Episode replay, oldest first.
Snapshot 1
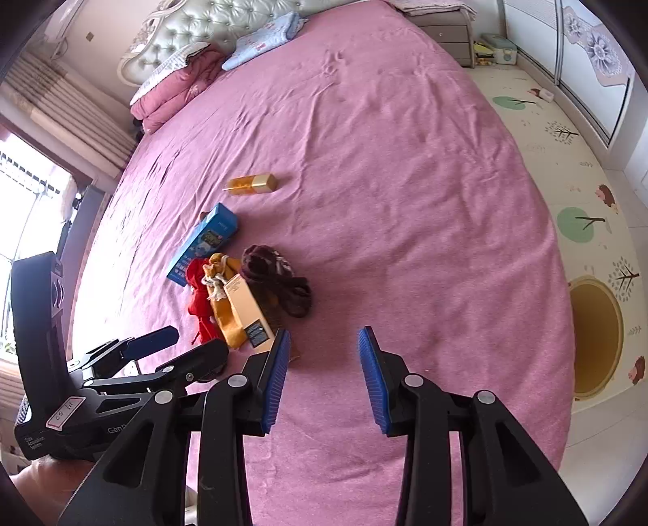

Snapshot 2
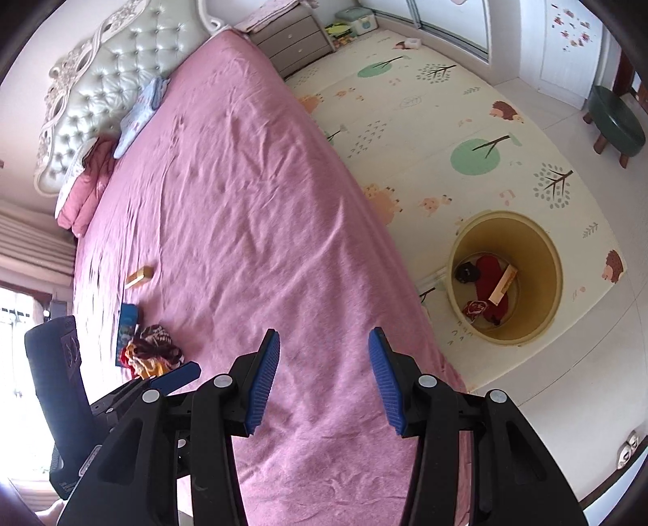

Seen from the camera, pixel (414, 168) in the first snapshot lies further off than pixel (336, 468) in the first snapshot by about 9.7 cm.
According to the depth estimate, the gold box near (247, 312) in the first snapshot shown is 28.9 cm from the camera.
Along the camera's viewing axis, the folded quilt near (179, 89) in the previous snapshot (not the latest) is 99.7 cm out.
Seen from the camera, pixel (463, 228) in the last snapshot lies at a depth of 45.0 cm.
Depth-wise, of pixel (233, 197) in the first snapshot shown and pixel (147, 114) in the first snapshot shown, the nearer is pixel (233, 197) in the first snapshot shown.
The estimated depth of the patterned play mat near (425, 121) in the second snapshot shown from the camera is 80.7 cm.
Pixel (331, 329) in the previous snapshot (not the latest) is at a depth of 29.3 cm.
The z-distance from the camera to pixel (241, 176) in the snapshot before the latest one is 48.7 cm.
